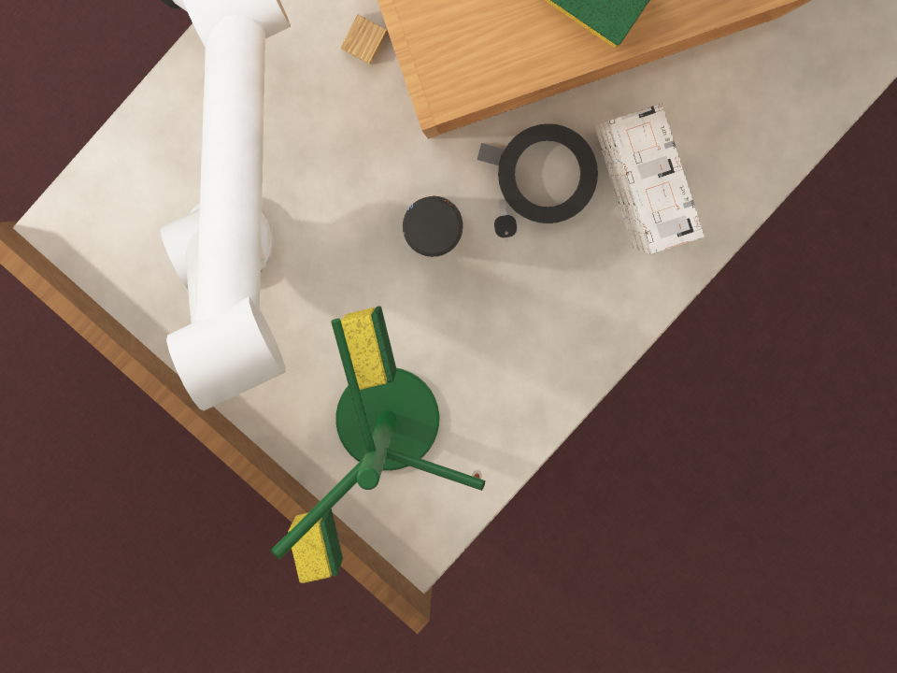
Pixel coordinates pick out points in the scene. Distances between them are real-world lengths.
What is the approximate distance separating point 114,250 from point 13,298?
0.799 metres

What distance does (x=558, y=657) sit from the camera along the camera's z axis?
9.808 feet

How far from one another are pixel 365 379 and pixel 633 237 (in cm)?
43.7

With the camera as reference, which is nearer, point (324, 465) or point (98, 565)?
point (324, 465)

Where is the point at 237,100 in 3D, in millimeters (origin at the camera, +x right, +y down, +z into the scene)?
(-209, -234, 1885)

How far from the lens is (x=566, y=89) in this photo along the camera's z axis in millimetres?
2175

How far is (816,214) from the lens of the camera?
2932 millimetres

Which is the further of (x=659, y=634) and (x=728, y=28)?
(x=659, y=634)

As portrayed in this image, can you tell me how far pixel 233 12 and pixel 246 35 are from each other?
0.029 meters

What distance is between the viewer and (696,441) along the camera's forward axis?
296.1 cm

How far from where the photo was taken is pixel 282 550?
1.871 meters

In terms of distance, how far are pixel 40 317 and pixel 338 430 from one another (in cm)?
91.2

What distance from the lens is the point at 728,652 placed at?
2987 mm

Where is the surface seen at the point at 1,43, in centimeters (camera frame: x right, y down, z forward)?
(-68.7, -45.0, 292.2)

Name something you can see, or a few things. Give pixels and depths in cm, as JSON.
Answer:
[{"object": "jar", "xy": [433, 226], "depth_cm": 207.1}]

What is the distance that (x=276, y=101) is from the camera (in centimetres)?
219.3

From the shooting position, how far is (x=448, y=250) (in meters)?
2.091

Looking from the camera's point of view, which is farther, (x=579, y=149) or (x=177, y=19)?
(x=177, y=19)
